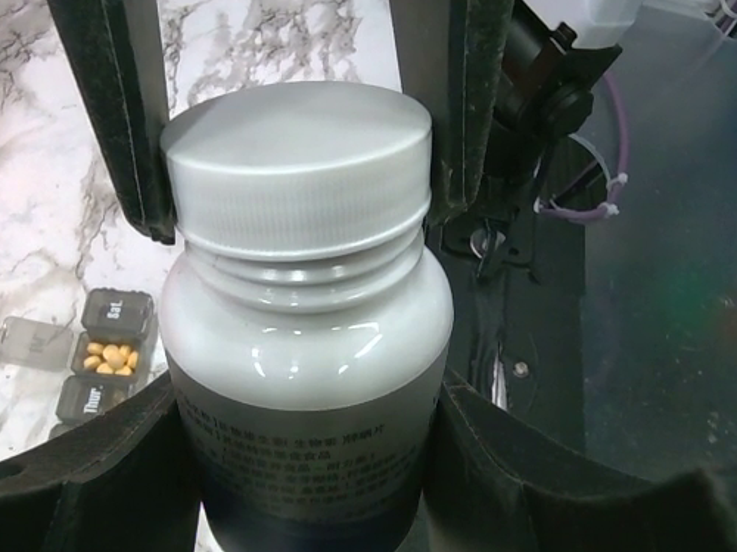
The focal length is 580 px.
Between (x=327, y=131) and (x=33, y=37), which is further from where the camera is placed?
(x=33, y=37)

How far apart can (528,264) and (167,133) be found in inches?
15.52

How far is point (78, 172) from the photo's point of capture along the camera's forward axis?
414 millimetres

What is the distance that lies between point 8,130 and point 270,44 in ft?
0.74

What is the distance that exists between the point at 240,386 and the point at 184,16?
20.15 inches

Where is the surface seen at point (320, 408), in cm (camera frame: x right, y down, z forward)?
(-0.7, 1.9, 8.1)

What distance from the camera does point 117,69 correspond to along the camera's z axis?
6.5cm

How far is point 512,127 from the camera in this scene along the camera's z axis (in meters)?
0.41

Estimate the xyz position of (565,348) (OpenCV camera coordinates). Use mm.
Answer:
(141, 52, 419)

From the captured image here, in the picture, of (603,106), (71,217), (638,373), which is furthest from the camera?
(603,106)

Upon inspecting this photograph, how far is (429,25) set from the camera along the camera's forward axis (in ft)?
0.25

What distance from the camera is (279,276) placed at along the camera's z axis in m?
0.07

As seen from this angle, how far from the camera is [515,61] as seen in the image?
0.37 metres

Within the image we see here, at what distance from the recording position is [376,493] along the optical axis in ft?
0.33

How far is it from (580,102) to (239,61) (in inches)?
11.16

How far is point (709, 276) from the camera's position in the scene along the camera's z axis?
1.564ft

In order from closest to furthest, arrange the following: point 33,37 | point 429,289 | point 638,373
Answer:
point 429,289 < point 638,373 < point 33,37

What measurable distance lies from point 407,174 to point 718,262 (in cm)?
49.8

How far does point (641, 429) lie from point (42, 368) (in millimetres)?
398

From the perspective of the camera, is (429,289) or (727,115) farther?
(727,115)

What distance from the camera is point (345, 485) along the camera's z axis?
0.307 feet

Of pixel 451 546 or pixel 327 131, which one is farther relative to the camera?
pixel 451 546

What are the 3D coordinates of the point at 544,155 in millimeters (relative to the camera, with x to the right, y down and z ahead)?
(141, -97, 474)
